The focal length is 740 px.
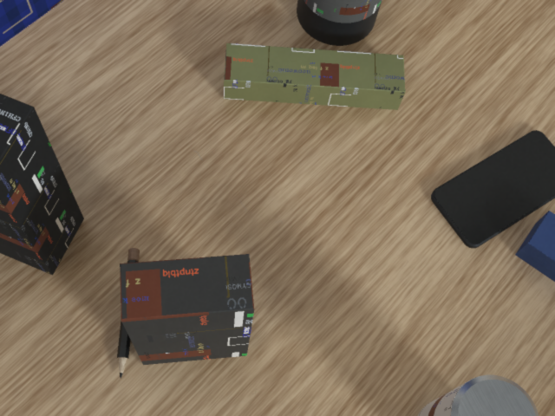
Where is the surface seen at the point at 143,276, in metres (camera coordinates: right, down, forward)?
(-0.094, 0.048, 0.518)

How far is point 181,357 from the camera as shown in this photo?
638 millimetres

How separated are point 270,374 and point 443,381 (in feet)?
0.512

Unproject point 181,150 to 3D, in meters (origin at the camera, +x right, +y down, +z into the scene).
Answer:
(-0.095, -0.057, 0.736)

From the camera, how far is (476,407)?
536mm

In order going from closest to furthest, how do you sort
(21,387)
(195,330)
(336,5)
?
(195,330) → (21,387) → (336,5)

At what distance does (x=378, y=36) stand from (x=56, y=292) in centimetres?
42.8

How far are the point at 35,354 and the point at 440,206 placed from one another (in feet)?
1.312

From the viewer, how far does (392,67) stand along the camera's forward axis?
74.9cm

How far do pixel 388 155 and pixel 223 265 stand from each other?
0.286 metres

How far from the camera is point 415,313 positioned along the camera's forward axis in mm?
688

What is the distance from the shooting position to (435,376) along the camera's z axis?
2.186ft

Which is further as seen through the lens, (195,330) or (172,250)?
(172,250)

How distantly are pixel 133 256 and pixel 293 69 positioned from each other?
0.795 feet

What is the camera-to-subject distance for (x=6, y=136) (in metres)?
0.500

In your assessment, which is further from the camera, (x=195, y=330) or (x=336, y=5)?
(x=336, y=5)

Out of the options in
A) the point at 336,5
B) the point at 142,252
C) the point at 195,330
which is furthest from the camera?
the point at 336,5

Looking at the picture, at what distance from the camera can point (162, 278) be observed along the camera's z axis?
0.518 m

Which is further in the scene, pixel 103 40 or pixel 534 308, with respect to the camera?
pixel 103 40

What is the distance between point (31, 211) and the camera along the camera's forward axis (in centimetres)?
57.5

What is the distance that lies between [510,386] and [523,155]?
0.948 feet

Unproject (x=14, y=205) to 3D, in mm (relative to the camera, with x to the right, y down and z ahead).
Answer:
(-192, -2, 541)

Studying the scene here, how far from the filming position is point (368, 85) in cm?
73.9
